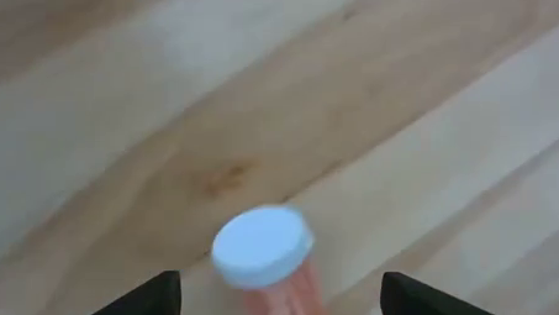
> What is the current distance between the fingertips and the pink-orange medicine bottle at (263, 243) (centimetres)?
1.4 centimetres
